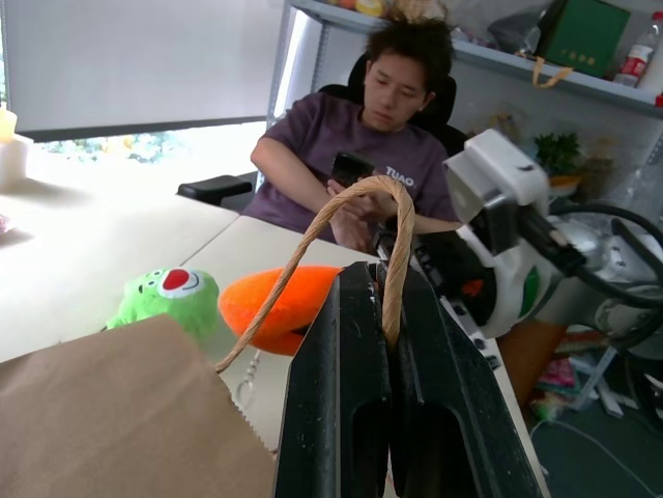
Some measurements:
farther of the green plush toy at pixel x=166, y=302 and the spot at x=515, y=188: The green plush toy at pixel x=166, y=302.
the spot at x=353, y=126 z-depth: 99 cm.
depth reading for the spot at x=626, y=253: 26 cm.
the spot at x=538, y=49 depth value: 127 cm.
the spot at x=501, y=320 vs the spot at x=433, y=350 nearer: The spot at x=433, y=350.
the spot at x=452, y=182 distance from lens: 23 cm.
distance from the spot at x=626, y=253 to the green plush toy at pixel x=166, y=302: 34 cm.
